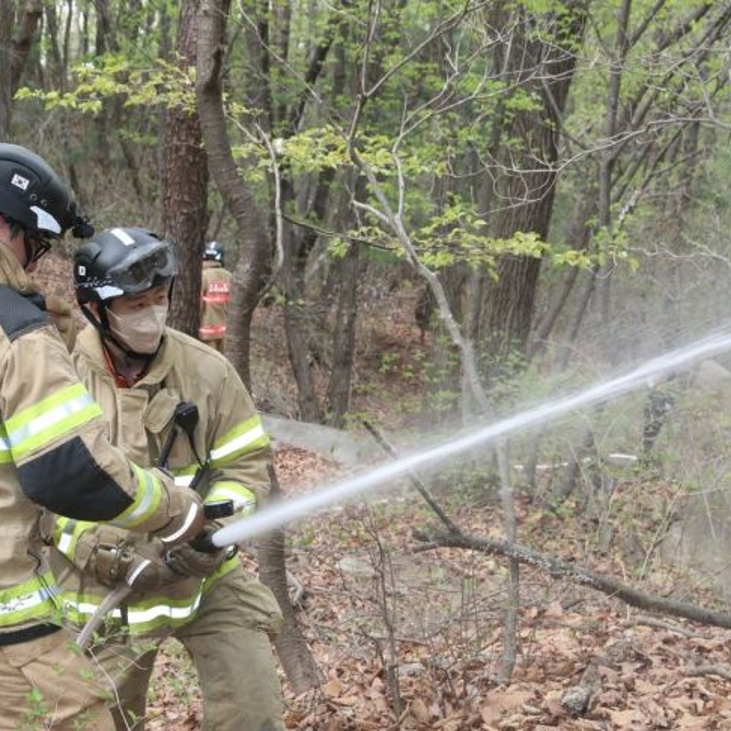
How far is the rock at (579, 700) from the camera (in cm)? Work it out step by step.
Endpoints: (560, 700), (592, 700)
Real size ≈ 13.7 cm
Size in pixels = 592 − 560 = 32 px
Focal length ≈ 1060 px
Distance from the camera = focal length × real size / size in pixels = 1060 × 13.7 / 32 = 453.8 cm
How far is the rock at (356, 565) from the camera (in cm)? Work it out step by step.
Endpoints: (337, 562), (376, 573)
Real size ≈ 27.9 cm
Size in pixels = √((376 − 337)² + (573 − 562)²) = 41 px
Distance from the camera = focal length × real size / size in pixels = 1060 × 27.9 / 41 = 721.3 cm
